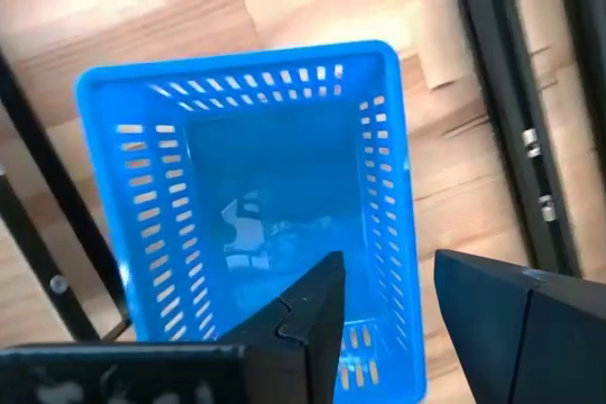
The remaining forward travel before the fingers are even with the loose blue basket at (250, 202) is 4 inches.
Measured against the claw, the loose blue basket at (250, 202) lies left.
